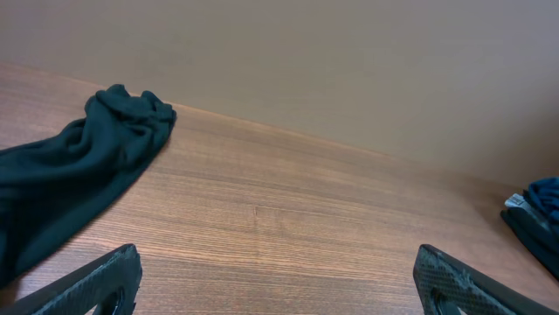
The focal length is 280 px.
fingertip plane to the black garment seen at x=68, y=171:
171 mm
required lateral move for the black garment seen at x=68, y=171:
left
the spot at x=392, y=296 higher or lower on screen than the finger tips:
lower
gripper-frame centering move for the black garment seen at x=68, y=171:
left: 208 mm, down: 62 mm
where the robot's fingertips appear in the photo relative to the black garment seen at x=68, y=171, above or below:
below
